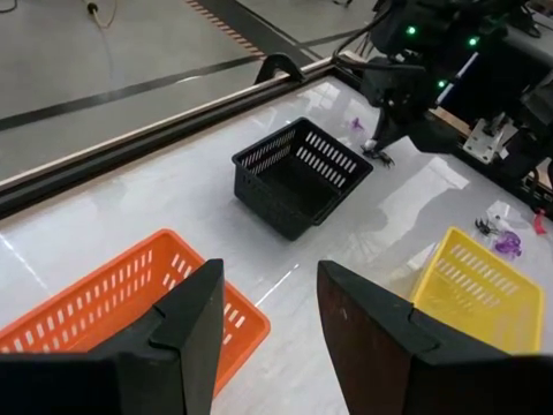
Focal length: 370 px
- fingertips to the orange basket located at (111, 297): 4 inches to the left, 4 inches down and 6 inches forward
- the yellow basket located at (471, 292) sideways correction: 10 inches to the right
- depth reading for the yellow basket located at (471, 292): 17 inches
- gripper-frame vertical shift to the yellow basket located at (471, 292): 7 inches down
